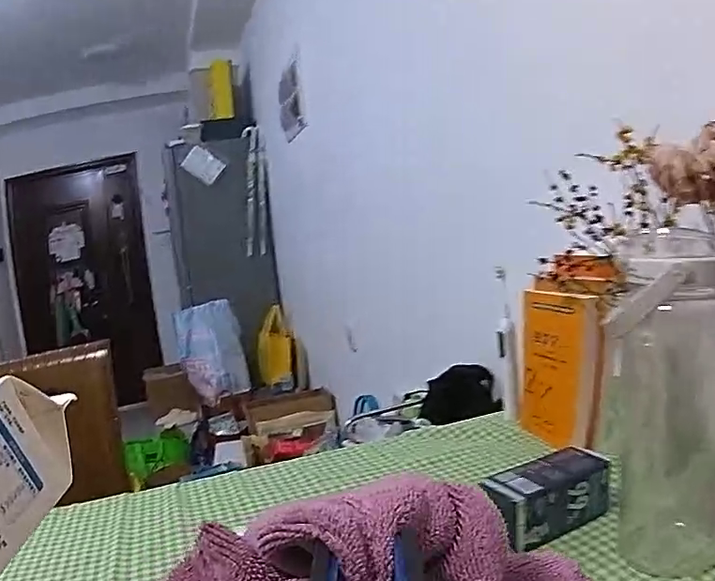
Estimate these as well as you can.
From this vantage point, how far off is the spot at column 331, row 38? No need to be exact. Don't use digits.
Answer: one hundred eighty-four centimetres
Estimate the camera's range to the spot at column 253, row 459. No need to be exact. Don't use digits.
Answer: one hundred ninety-six centimetres
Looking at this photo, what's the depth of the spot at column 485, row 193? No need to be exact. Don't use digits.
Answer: one hundred eleven centimetres
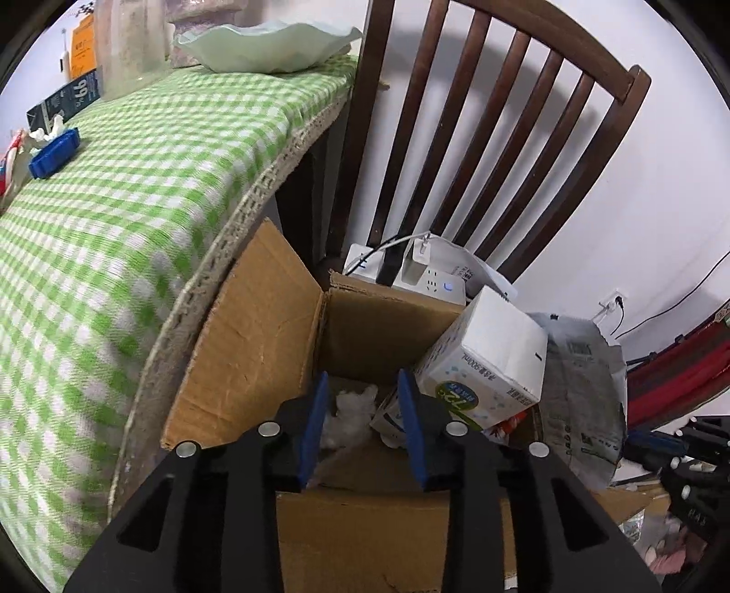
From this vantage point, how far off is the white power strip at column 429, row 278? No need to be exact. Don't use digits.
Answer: forty-eight centimetres
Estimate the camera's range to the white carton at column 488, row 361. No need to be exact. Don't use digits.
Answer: sixteen centimetres
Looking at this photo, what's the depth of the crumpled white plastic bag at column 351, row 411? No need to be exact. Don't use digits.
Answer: thirty-four centimetres
